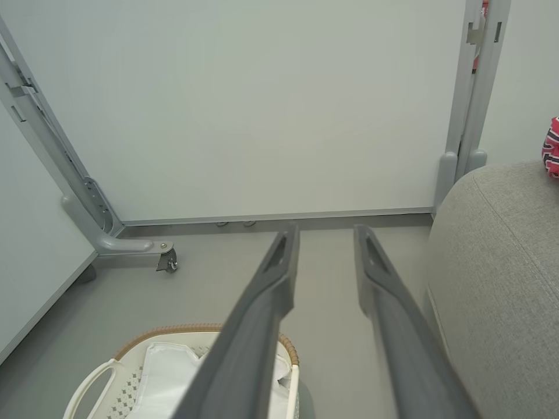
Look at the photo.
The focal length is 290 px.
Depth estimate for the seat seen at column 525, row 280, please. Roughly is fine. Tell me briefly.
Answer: That's 0.24 m.
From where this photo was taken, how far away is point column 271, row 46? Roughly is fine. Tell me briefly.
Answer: About 0.58 m.
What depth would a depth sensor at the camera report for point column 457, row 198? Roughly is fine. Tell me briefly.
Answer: It's about 0.39 m away.
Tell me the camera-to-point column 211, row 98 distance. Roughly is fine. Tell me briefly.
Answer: It's 0.67 m away.
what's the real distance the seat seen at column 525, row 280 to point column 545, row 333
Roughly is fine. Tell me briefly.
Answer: Estimated: 0.05 m.
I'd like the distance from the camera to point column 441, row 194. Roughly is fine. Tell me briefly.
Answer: Point column 441, row 194 sits about 0.68 m away.
